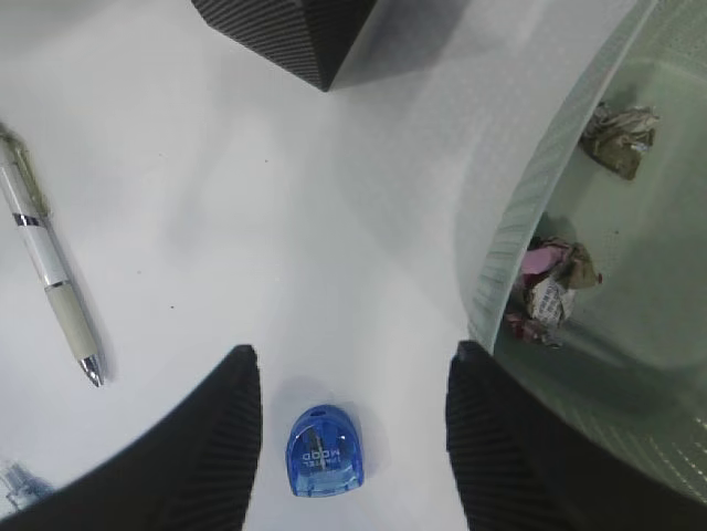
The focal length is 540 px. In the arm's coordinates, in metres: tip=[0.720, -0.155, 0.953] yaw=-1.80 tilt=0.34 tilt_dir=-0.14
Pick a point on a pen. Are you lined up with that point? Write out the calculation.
Pen: at (30, 212)
Going straight down, the gripper lands at: (353, 266)
Error right in the picture: about -0.160 m
Error up in the picture: about 0.027 m
Picture right, in the arm's axes = (cos(yaw), sin(yaw)) = (cos(-1.80), sin(-1.80)) = (-0.227, -0.974)
Picture up, in the arm's axes = (-sin(yaw), cos(yaw)) = (0.974, -0.227)
Move = error right * picture right + error up * picture up = -0.160 * (-0.227, -0.974) + 0.027 * (0.974, -0.227) = (0.063, 0.150) m
New position = tip + move = (0.720, -0.155) + (0.063, 0.150) = (0.783, -0.005) m
Length of the move = sqrt(0.063^2 + 0.150^2) = 0.163 m
Lined up (within 0.02 m)? 0.163 >= 0.02, so no
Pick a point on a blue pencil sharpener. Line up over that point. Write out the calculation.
Blue pencil sharpener: at (325, 456)
Going straight down, the gripper lands at: (353, 266)
Error right in the picture: about -0.013 m
Error up in the picture: about -0.088 m
Picture right, in the arm's axes = (cos(yaw), sin(yaw)) = (cos(-1.80), sin(-1.80)) = (-0.227, -0.974)
Picture up, in the arm's axes = (-sin(yaw), cos(yaw)) = (0.974, -0.227)
Move = error right * picture right + error up * picture up = -0.013 * (-0.227, -0.974) + (-0.088) * (0.974, -0.227) = (-0.083, 0.033) m
New position = tip + move = (0.720, -0.155) + (-0.083, 0.033) = (0.637, -0.122) m
Length of the move = sqrt((-0.083)^2 + 0.033^2) = 0.089 m
Already lined up (within 0.02 m)? 0.089 >= 0.02, so no
